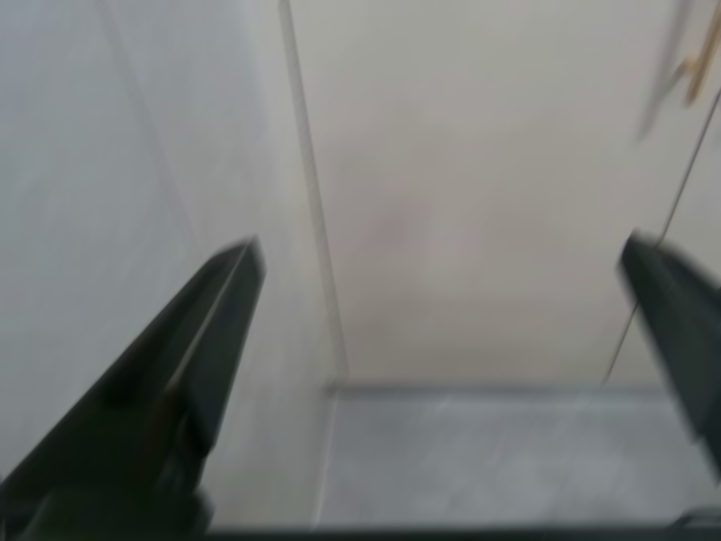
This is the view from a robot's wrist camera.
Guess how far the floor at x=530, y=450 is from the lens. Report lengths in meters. 0.757 m.
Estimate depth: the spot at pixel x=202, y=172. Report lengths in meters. 0.315 m.
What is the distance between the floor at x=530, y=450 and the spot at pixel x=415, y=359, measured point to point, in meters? 0.251 m.
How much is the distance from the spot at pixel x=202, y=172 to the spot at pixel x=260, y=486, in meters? 0.300 m.
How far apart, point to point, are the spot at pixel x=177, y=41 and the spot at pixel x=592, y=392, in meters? 0.804 m.
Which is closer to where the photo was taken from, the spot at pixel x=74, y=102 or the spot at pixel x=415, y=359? The spot at pixel x=74, y=102.
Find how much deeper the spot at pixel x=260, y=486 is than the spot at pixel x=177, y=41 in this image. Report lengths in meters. 0.179 m.
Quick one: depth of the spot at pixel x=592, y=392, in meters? 0.809 m.
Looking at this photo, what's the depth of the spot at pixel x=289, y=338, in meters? 0.554 m.
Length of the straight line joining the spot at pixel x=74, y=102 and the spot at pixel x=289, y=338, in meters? 0.383 m.
